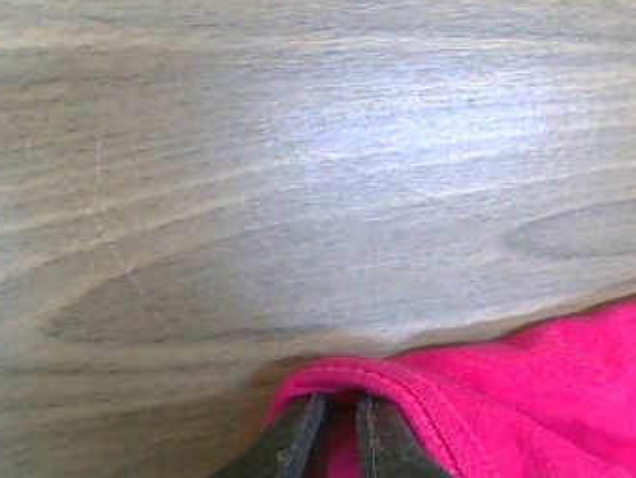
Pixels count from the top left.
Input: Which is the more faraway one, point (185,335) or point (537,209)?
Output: point (537,209)
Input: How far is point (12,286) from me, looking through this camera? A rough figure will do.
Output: 5 inches
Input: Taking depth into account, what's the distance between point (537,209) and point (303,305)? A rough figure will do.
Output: 2 inches
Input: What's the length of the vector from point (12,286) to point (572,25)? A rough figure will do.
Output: 5 inches
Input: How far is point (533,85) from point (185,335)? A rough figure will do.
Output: 4 inches
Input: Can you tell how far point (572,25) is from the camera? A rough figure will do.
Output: 6 inches
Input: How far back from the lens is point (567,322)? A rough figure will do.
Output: 6 inches
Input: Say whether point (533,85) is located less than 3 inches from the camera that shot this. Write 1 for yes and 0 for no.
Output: 0
